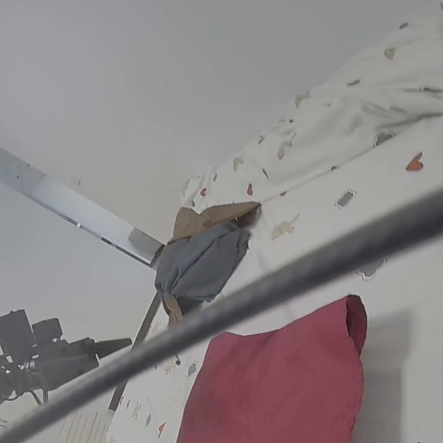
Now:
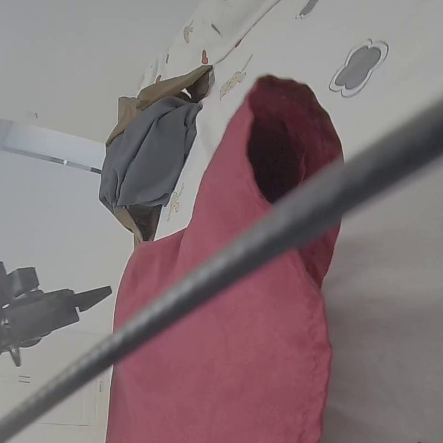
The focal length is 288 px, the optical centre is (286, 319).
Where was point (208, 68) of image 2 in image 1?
[258, 204]
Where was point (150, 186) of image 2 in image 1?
[201, 285]
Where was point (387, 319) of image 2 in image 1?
[378, 380]
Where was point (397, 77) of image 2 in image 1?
[389, 280]
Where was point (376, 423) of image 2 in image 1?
[374, 417]
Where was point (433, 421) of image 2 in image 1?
[395, 412]
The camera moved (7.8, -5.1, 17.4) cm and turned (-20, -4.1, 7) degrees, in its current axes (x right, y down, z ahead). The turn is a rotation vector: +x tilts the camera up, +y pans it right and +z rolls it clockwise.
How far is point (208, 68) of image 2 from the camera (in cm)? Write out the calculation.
In image 1: (258, 204)
Lens distortion: too large to triangulate
Estimated depth ≈ 47.9 cm
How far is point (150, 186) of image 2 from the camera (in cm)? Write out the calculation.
In image 1: (201, 285)
Lens distortion: too large to triangulate
Estimated depth ≈ 52.0 cm
